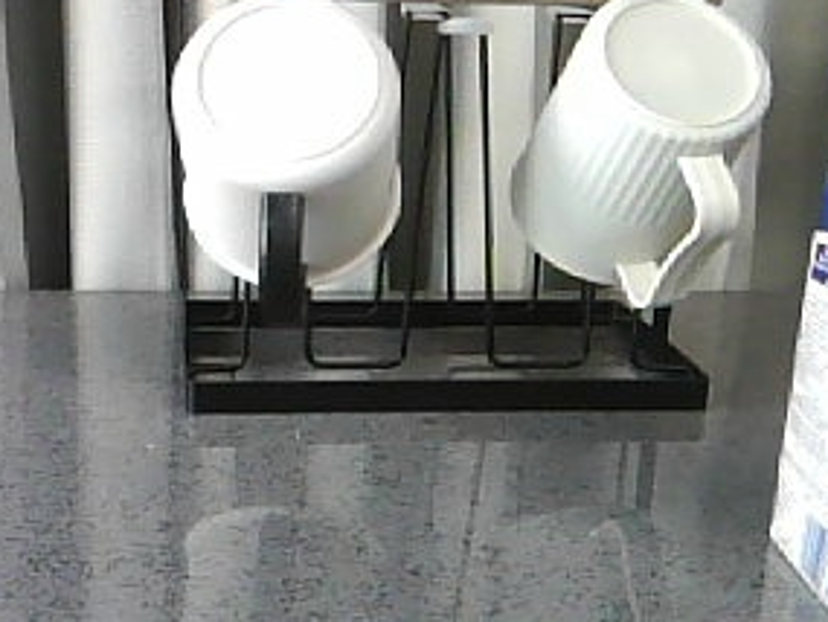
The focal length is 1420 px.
the cup at [623, 184] range from camera (centimeters) = 55.1
the cup at [623, 184] est. width (centimeters) = 8.4
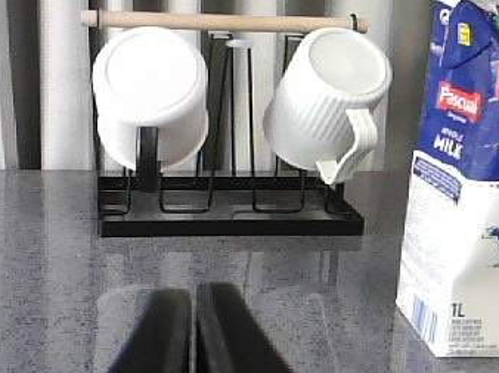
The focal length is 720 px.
the cup at [318, 124] range from camera (centimeters) = 55.8
